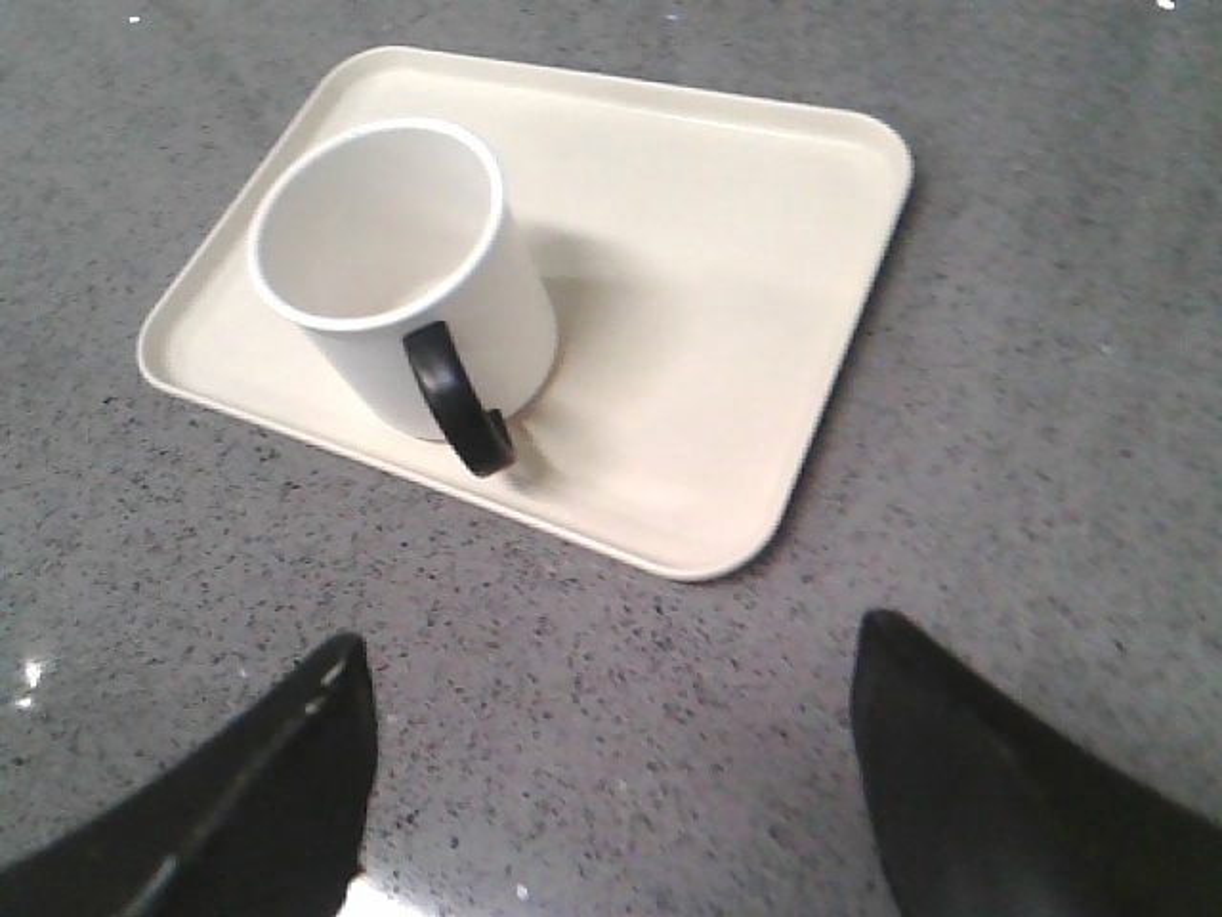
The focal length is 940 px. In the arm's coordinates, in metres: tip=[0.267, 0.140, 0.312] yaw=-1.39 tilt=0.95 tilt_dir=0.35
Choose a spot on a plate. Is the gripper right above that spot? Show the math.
Plate: at (726, 287)
Where the gripper would land: (785, 900)
Offset right in the picture ≈ 0.004 m
Offset up in the picture ≈ 0.226 m
Picture right, in the arm's axes = (cos(yaw), sin(yaw)) = (cos(-1.39), sin(-1.39)) = (0.180, -0.984)
Picture up, in the arm's axes = (-sin(yaw), cos(yaw)) = (0.984, 0.180)
Move = offset right × picture right + offset up × picture up = 0.004 × (0.180, -0.984) + 0.226 × (0.984, 0.180) = (0.223, 0.037) m
Target = tip + move = (0.267, 0.140) + (0.223, 0.037) = (0.490, 0.177) m
Length of the move = √(0.223² + 0.037²) = 0.226 m
Lined up (within 0.02 m)? 0.226 ≥ 0.02, so no
